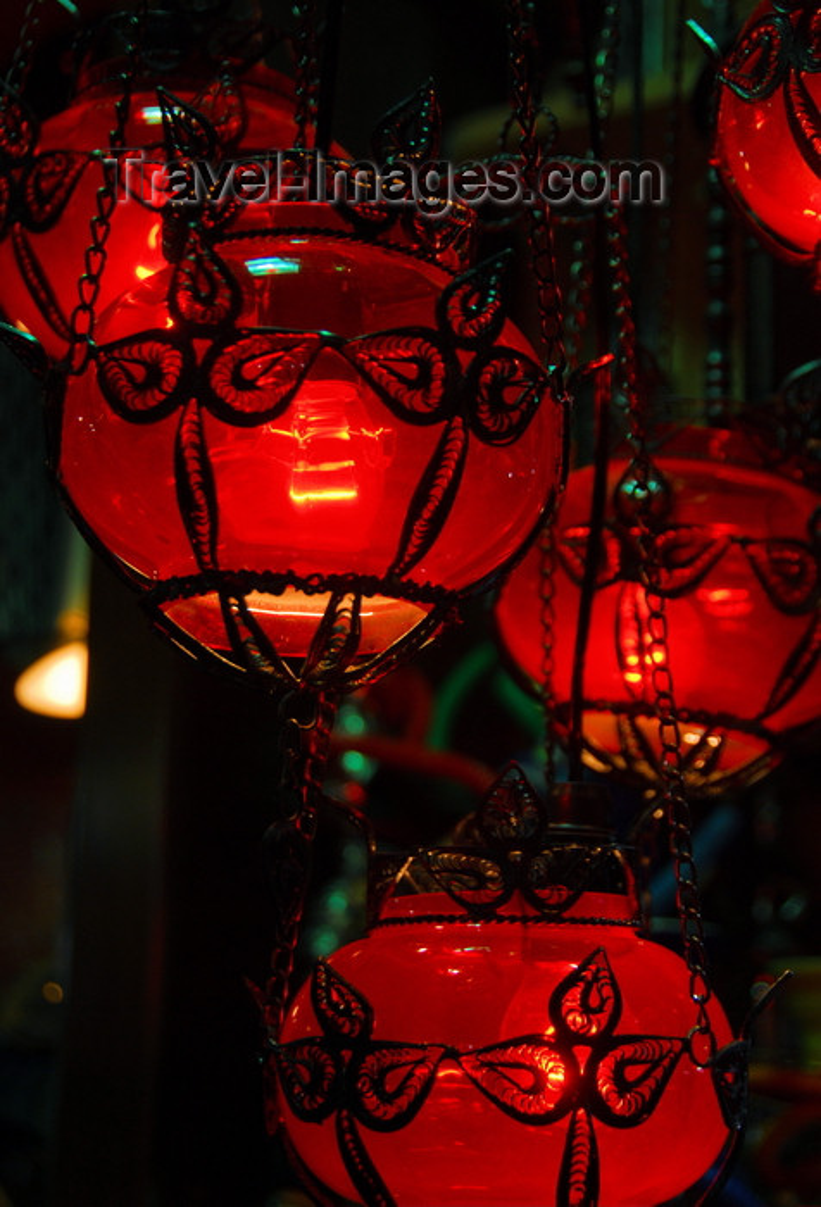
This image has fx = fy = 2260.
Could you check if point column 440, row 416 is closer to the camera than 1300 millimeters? yes
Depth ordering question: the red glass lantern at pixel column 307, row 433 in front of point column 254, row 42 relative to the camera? yes
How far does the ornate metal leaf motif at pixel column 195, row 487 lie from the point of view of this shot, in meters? 0.781 meters
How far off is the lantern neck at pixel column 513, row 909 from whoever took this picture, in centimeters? 84.8 centimeters
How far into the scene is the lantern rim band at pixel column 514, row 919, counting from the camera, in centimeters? 84.4 centimeters
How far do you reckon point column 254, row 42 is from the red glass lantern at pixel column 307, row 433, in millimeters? 401 millimeters
